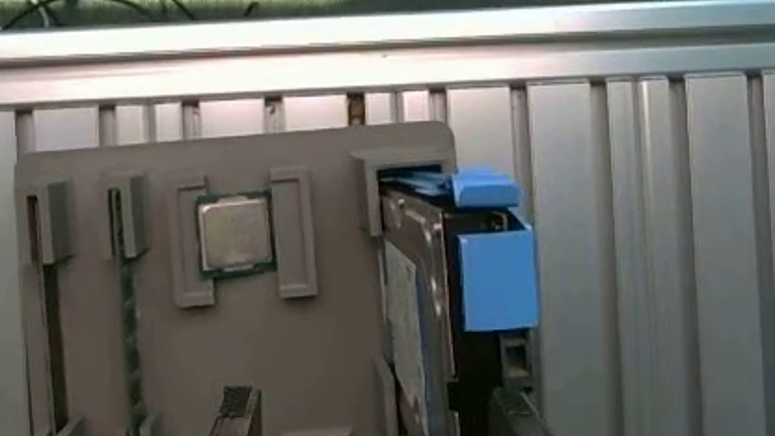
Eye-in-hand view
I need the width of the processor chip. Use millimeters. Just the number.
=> 32
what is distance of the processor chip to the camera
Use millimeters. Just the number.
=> 337
